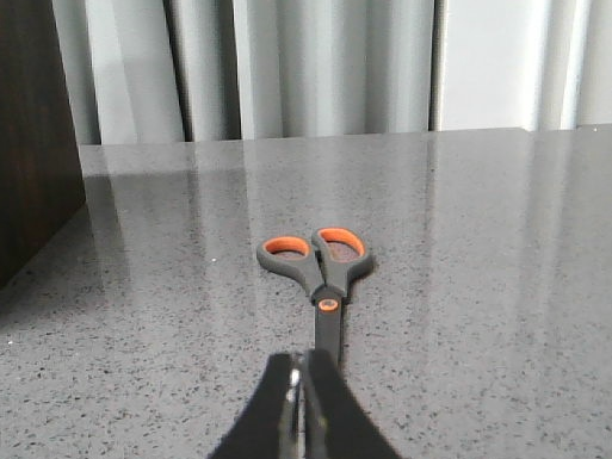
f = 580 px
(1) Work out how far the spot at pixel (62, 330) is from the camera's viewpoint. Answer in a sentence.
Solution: The estimated depth of the spot at pixel (62, 330) from the camera is 33cm.
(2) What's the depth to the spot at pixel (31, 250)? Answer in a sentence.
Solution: The spot at pixel (31, 250) has a depth from the camera of 43cm.
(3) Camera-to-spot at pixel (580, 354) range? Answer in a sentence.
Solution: The spot at pixel (580, 354) has a depth from the camera of 30cm.
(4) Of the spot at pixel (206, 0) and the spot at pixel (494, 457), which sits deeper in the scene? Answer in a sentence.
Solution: For the spot at pixel (206, 0) versus the spot at pixel (494, 457), the deeper object is the spot at pixel (206, 0).
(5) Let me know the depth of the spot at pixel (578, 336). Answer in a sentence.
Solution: In camera coordinates, the spot at pixel (578, 336) has a depth of 31cm.
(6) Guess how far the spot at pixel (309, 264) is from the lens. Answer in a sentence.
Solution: The z-distance from the camera to the spot at pixel (309, 264) is 38cm.
